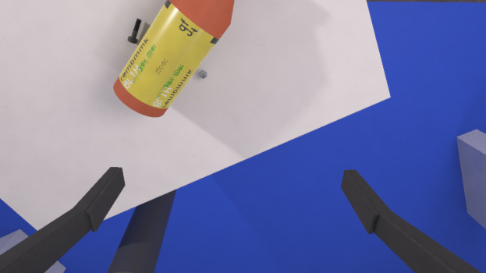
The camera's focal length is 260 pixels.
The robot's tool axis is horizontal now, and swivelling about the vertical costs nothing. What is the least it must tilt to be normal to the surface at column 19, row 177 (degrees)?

90

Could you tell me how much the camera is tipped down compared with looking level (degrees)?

61

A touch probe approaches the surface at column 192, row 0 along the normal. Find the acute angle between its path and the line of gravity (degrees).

17

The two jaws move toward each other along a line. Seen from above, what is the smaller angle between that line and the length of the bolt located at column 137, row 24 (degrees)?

64

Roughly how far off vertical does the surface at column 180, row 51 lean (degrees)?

76

